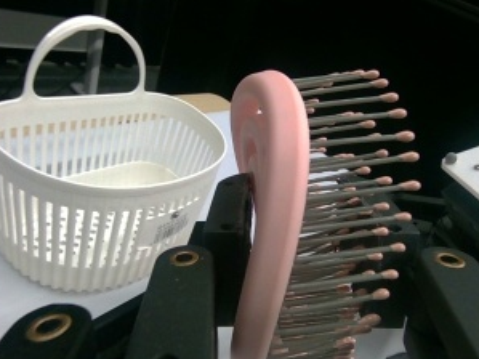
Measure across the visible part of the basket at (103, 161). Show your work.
Physical span: about 16.5 cm
Edges: (0, 247), (162, 94)
Span in pixels = sqrt((162 - 0)^2 + (247 - 94)^2) = 223 px
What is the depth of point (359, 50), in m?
1.326
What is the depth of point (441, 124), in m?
1.211
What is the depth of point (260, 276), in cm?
6.6
